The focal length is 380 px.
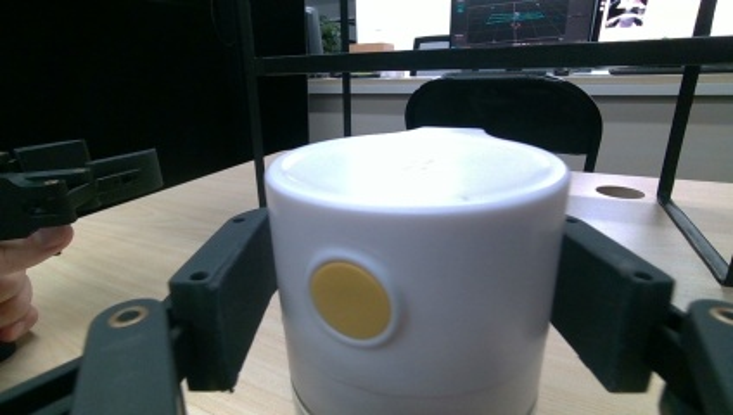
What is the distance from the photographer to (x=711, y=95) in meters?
1.216

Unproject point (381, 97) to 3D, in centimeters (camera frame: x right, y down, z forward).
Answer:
(6.9, -49.5, 170.3)

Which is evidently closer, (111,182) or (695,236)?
(111,182)

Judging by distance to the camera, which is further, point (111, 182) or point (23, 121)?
point (23, 121)

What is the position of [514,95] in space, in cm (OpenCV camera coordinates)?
(31.5, -23.6, 79.8)

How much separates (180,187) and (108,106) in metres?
0.799

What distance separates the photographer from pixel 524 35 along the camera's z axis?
1.705 meters

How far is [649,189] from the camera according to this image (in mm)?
493

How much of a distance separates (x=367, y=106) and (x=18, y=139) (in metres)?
1.226

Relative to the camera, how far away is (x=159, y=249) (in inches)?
14.55

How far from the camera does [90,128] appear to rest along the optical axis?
108.0 cm

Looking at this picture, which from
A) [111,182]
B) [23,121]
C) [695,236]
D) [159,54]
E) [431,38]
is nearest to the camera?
[111,182]

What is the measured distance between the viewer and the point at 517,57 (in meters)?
0.296

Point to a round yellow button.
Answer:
(350, 301)

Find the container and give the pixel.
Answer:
(417, 185)

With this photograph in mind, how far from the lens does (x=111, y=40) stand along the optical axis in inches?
43.91

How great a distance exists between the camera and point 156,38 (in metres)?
1.246

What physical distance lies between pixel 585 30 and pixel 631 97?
470 millimetres

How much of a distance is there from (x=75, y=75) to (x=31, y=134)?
0.662 feet
